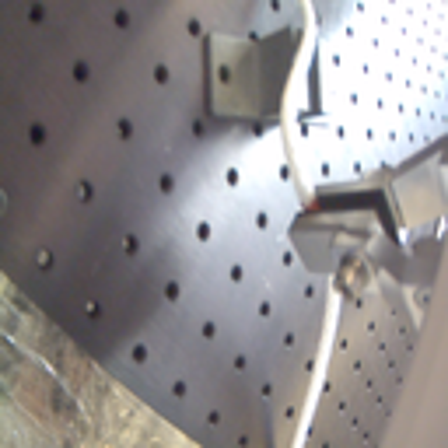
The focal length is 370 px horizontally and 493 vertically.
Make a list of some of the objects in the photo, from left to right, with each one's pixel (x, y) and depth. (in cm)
- metal angle bracket: [246, 78], 17.2 cm
- white cable: [295, 85], 14.7 cm

